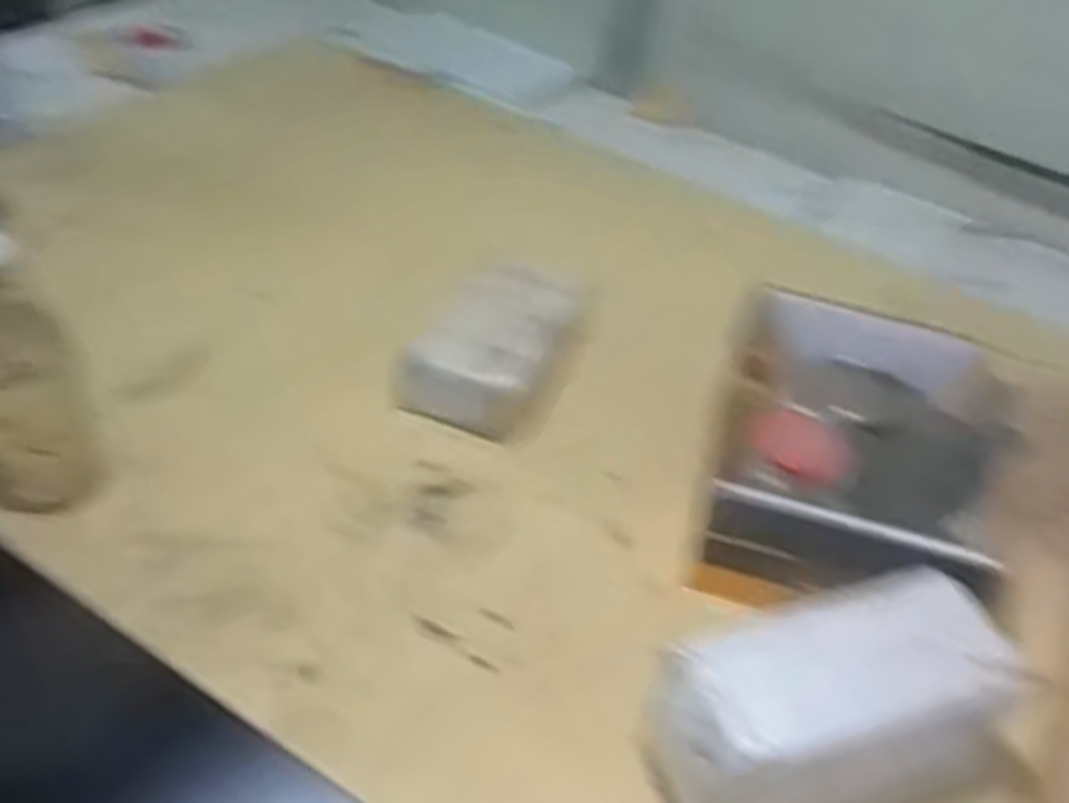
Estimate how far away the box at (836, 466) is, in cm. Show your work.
Edge pixels: (716, 441), (1011, 441)
True size ≈ 23.7 cm
Size in the image = 1011 - 716 = 295 px
Focal length ≈ 1020 px
Distance from the camera = focal length · true size / size in the image = 1020 · 23.7 / 295 = 81.9 cm
